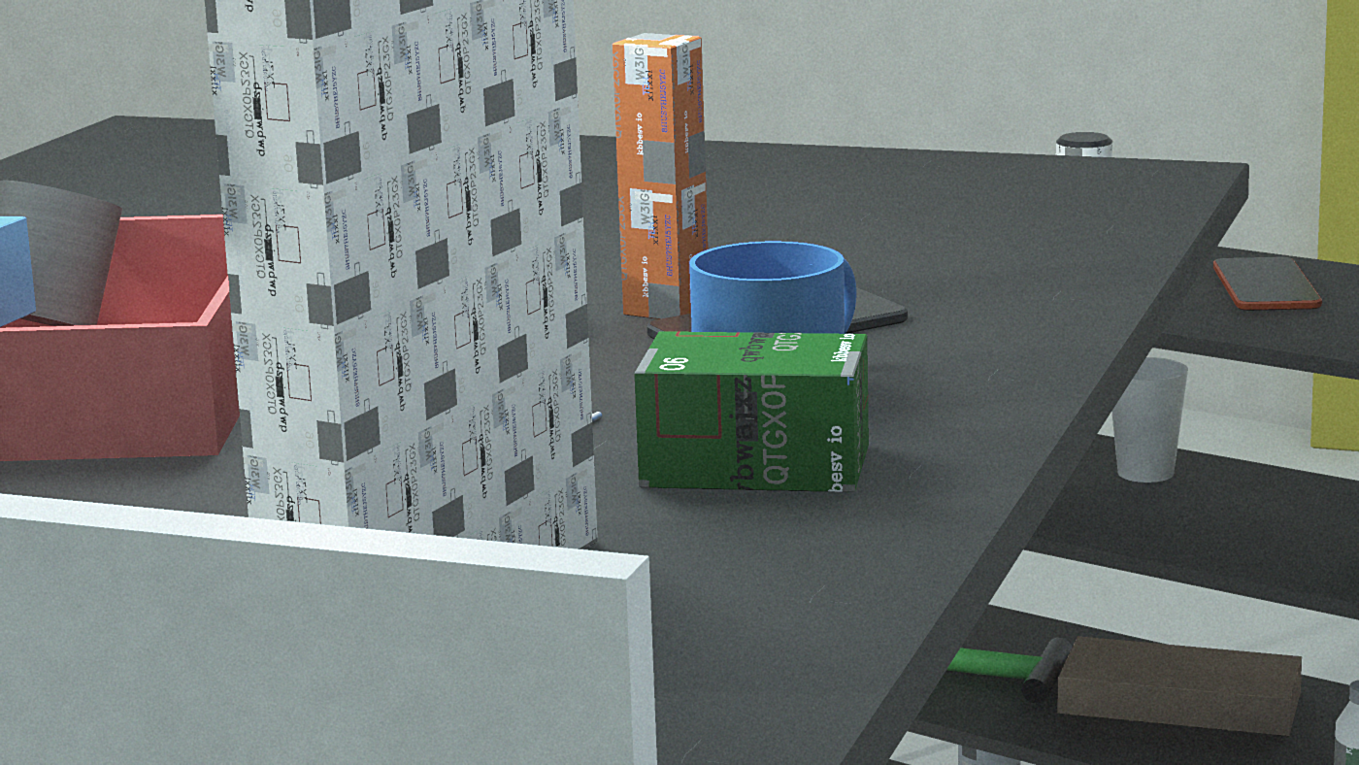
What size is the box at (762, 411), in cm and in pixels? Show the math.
Physical span ≈ 12.4 cm
Endpoints: (635, 410), (868, 413)
Span in the image = √((868 - 635)² + (413 - 410)²) = 233 px
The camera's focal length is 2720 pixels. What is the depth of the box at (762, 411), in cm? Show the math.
Distance = focal length × physical span / span in the image = 2720 × 12.4 / 233 = 144.8 cm
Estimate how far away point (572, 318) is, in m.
1.31
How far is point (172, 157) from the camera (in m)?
2.26
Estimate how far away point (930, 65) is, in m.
4.46
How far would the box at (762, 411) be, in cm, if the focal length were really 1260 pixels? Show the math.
Distance = focal length × physical span / span in the image = 1260 × 12.4 / 233 = 67.1 cm
